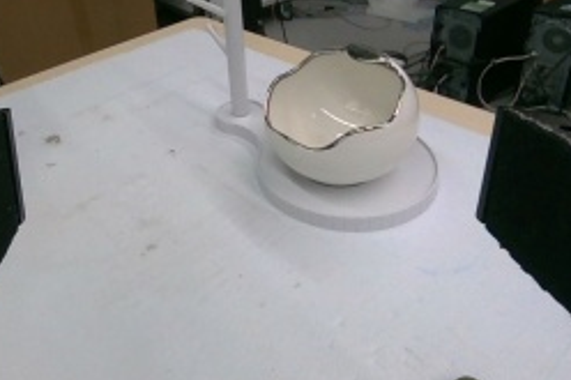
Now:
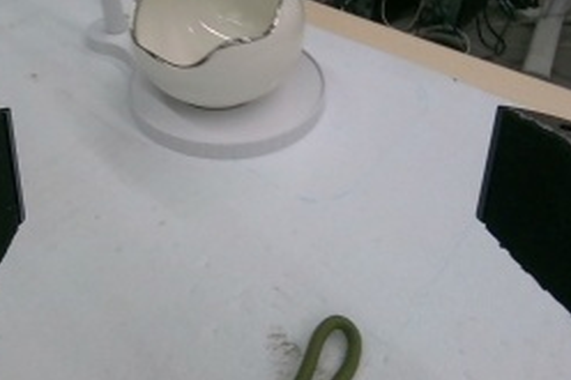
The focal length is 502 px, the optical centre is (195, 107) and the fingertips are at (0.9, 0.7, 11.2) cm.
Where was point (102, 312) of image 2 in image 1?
[253, 357]
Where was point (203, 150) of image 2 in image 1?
[329, 222]
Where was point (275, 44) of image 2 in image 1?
[394, 132]
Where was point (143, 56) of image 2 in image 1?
[277, 138]
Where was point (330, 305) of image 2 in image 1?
[460, 368]
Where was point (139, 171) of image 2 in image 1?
[273, 238]
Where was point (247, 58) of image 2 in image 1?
[369, 143]
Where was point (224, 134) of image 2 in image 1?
[347, 209]
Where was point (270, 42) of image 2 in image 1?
[390, 130]
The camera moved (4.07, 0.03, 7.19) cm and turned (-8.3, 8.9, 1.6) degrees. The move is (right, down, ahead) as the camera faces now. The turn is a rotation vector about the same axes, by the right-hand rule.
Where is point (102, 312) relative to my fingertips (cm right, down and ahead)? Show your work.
Match in image 1: (253, 357)
Lens distortion: small
Corrected for the turn = (253, 357) rotated by (8.3, -8.9, -1.6) degrees = (179, 270)
Parallax in x = 179 - 102 = 77 px
Pixels from centre = 179 - 195 = -16 px
Depth = (focal length * move right - pixels from centre * move ahead) / parallax = (502 * 4.07 - (-16) * 7.19) / 77 = (2043.14 - (-115.04)) / 77 = 2158.18 / 77 = 28.0 cm
Right of the camera = (x - centre x) * depth / focal length = (102 - 195) * 28.0 / 502 = -5.2 cm
Down from the camera = (y - centre y) * depth / focal length = (312 - 107) * 28.0 / 502 = 11.4 cm
From the fingertips = (right, down, depth) - fingertips = (-5.2, 11.4, 28.0) - (0.9, 0.7, 11.2) = (-6.1, 10.7, 16.8) cm
If I closed now, would that point be between the fingertips? no
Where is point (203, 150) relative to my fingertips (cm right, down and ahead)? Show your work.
Match in image 1: (329, 222)
Lens distortion: small
Corrected for the turn = (329, 222) rotated by (8.3, -8.9, -1.6) degrees = (248, 143)
Parallax in x = 248 - 203 = 45 px
Pixels from centre = 248 - 195 = 53 px
Depth = (focal length * move right - pixels from centre * move ahead) / parallax = (502 * 4.07 - 53 * 7.19) / 45 = (2043.14 - 381.07) / 45 = 1662.07 / 45 = 36.9 cm
Right of the camera = (x - centre x) * depth / focal length = (203 - 195) * 36.9 / 502 = 0.6 cm
Down from the camera = (y - centre y) * depth / focal length = (150 - 107) * 36.9 / 502 = 3.2 cm
From the fingertips = (right, down, depth) - fingertips = (0.6, 3.2, 36.9) - (0.9, 0.7, 11.2) = (-0.3, 2.5, 25.7) cm
If I closed now, would that point be between the fingertips? no
